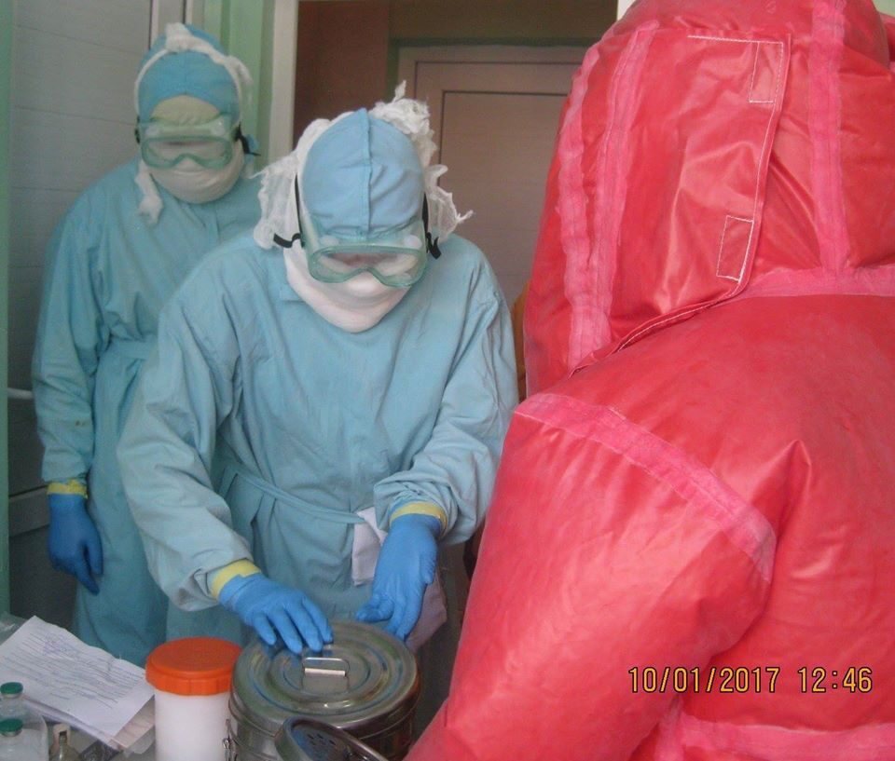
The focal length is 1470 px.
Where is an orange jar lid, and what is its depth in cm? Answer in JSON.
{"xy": [193, 666], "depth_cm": 171.4}
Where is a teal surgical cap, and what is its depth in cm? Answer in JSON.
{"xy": [362, 179], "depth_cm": 196.1}
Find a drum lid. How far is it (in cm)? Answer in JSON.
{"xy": [329, 683], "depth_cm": 167.5}
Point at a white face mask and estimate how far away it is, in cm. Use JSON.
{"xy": [343, 296], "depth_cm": 207.9}
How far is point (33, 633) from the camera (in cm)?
193.7
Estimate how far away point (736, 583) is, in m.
1.343
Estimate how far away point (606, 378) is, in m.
1.427
